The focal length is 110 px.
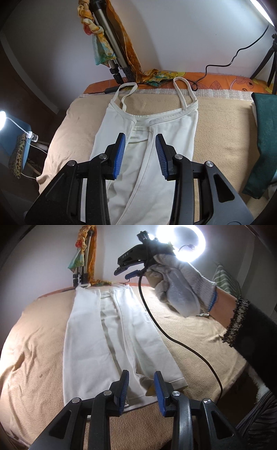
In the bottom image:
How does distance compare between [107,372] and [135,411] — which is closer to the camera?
[135,411]

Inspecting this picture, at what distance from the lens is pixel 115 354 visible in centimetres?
19.0

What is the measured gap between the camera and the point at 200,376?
192 millimetres

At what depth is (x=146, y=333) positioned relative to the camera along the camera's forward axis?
23.7 centimetres

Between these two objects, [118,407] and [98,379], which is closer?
[118,407]

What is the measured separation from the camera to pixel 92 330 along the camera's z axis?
0.22 metres

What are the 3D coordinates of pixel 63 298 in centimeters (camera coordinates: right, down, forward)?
(-30.5, -18.1, 31.1)

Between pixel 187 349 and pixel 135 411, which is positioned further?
pixel 187 349

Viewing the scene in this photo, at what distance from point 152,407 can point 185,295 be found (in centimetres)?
19.1

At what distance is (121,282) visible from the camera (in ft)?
1.73

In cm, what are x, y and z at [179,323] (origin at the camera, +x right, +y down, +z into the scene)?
(12.5, -6.3, 31.2)

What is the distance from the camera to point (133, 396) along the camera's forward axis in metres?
0.14

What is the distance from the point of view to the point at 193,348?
0.813ft

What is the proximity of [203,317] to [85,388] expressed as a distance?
489 mm

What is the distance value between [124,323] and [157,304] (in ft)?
0.67

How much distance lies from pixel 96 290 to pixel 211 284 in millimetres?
378

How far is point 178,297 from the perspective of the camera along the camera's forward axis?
0.538ft

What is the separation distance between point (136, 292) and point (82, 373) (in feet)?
1.31

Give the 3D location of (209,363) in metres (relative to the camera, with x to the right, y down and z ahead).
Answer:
(0.176, 0.050, 0.221)

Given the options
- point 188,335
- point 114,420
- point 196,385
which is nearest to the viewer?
point 114,420

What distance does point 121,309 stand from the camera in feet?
0.94

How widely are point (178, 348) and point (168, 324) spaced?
0.287ft

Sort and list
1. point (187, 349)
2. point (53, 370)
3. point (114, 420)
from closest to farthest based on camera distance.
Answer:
point (114, 420), point (53, 370), point (187, 349)
